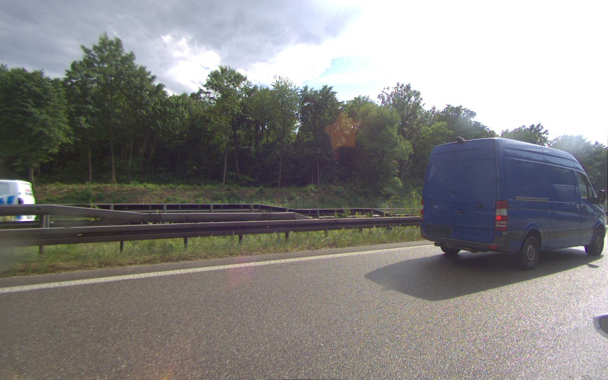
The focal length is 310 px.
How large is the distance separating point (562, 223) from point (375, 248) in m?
4.37

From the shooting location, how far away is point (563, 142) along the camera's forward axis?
79.7m

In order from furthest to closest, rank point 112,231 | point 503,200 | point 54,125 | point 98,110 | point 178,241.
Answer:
1. point 98,110
2. point 54,125
3. point 178,241
4. point 112,231
5. point 503,200

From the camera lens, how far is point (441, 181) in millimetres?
6177

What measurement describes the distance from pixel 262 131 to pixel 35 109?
34305 millimetres

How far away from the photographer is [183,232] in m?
7.06

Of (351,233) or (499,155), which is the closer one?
(499,155)

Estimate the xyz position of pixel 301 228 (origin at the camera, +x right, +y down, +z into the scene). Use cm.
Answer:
(-13, 95, 846)

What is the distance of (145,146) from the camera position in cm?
5316

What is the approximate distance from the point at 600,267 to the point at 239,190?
3459 centimetres

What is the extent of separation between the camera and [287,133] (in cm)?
5203

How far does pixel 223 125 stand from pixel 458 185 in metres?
38.8

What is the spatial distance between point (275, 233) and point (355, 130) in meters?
44.8

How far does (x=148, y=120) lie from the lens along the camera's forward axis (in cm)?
4283

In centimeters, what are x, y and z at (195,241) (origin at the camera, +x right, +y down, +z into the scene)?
(-268, 115, 755)

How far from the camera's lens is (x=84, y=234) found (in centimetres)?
610

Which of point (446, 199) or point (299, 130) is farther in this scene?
point (299, 130)

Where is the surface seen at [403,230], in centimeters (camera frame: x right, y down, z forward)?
(217, 83, 698)

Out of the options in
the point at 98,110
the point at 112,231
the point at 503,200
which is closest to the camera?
the point at 503,200

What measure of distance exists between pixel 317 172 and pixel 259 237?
3949cm

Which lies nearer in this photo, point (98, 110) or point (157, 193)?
point (157, 193)

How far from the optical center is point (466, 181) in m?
5.81

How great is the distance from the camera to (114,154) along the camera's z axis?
49212 mm
